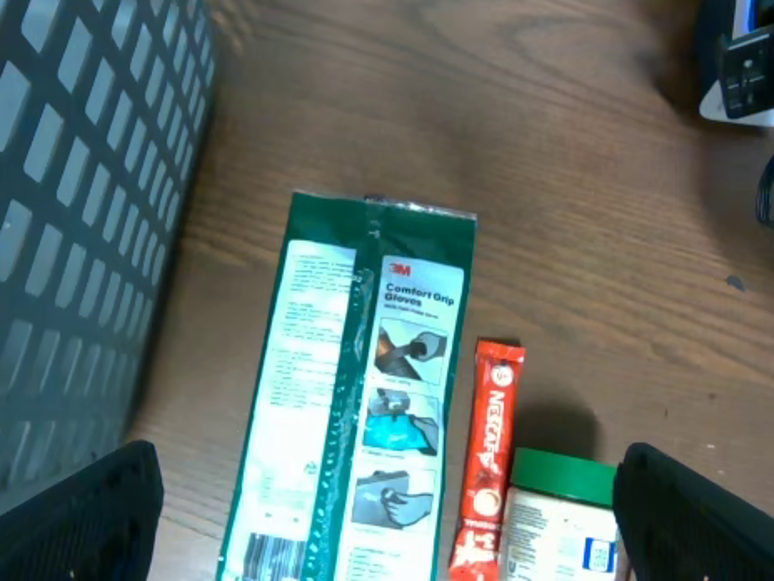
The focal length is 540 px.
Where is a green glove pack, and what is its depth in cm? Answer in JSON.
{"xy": [334, 516], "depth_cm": 34.0}
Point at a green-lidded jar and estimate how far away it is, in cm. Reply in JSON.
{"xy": [559, 525], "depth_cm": 30.0}
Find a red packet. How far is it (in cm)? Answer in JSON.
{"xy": [501, 358], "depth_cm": 37.9}
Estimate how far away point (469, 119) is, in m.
0.436
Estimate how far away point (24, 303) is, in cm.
19.2
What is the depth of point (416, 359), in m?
0.370
